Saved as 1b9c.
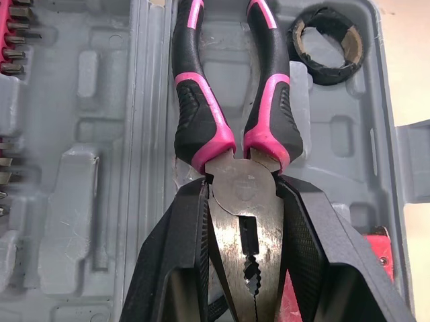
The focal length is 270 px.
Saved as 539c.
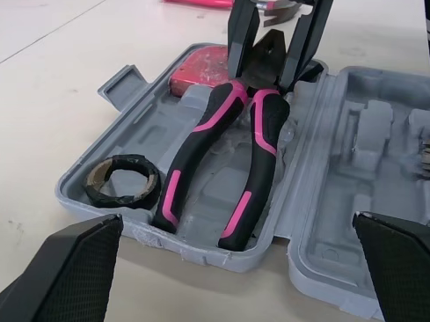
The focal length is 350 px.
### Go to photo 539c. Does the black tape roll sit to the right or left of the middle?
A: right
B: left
B

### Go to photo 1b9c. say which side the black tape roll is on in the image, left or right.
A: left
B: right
B

